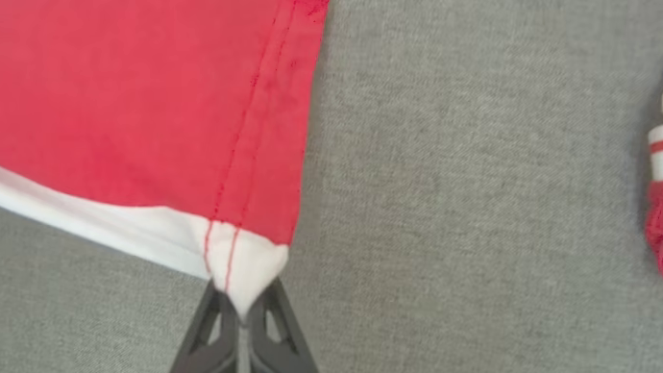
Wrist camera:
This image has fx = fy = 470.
| the point at (604, 156) camera range | 19.2 cm |
| the point at (589, 286) observed depth | 18.2 cm |
| camera depth of the point at (394, 227) | 18.7 cm |
| camera range to the point at (460, 36) | 20.4 cm |
| the point at (416, 270) camera range | 18.3 cm |
| range to the point at (461, 22) | 20.5 cm |
